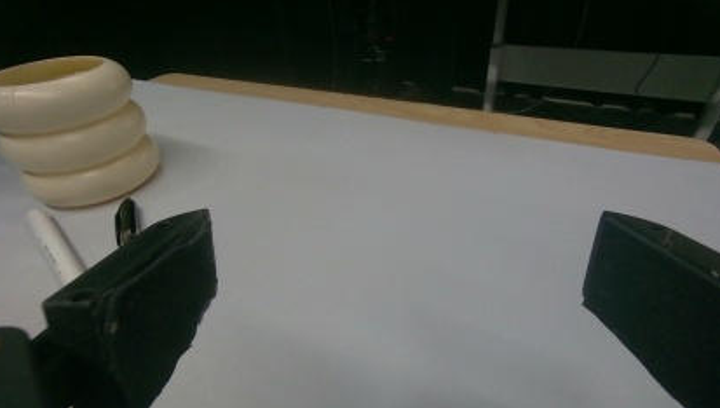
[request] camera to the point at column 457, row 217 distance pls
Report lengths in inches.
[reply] 10.7 in
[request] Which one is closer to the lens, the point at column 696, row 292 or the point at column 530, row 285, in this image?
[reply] the point at column 696, row 292
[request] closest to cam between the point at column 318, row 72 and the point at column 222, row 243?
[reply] the point at column 222, row 243
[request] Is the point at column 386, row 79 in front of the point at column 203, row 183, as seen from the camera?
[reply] no
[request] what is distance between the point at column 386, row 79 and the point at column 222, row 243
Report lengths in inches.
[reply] 73.4 in
